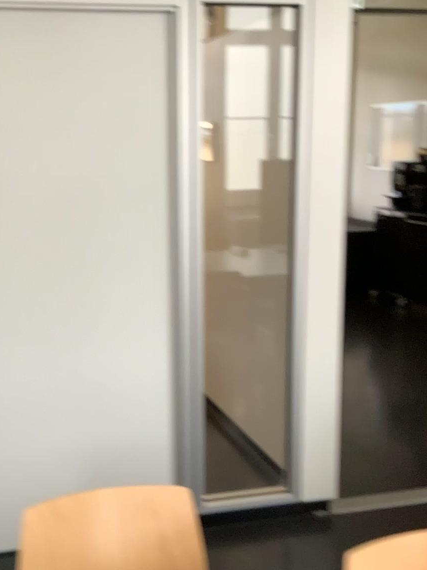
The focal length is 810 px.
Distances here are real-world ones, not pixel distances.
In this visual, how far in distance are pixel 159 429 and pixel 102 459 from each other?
258 mm

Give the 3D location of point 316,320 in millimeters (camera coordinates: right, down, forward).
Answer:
(443, 151, 3527)

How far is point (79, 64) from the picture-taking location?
2945mm

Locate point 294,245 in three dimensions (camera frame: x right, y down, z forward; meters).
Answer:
(0.36, -0.18, 3.68)

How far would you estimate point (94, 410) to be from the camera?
3193mm

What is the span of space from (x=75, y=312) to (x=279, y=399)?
1280mm

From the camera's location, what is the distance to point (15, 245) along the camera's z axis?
2.99 metres

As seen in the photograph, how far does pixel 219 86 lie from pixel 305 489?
2.15 meters

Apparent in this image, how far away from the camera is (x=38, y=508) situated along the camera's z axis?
1872mm

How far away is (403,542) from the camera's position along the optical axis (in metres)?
1.69

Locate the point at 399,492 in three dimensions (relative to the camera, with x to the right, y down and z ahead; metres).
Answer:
(0.86, 0.96, 3.81)

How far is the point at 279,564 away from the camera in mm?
3149

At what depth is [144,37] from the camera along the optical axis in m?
3.00

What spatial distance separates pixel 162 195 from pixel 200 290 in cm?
165

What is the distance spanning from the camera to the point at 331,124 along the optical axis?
331 cm

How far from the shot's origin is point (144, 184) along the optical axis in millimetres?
3107
